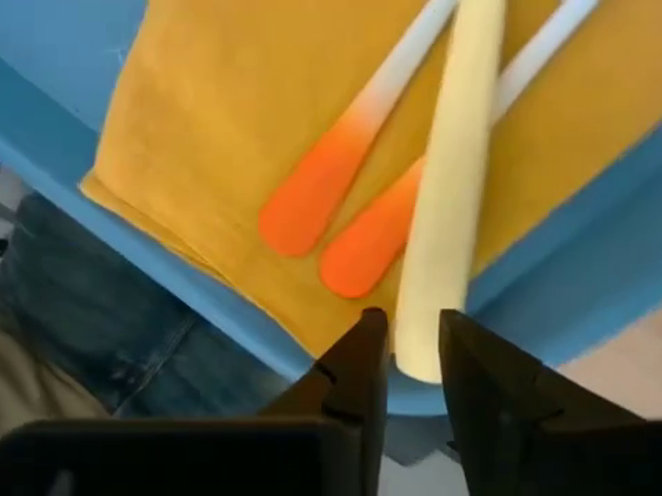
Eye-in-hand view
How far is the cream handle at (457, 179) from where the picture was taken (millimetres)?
110 millimetres
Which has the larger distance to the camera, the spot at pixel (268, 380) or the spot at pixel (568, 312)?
the spot at pixel (268, 380)
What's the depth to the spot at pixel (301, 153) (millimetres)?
133 millimetres
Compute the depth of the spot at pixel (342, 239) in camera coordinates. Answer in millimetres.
142 millimetres
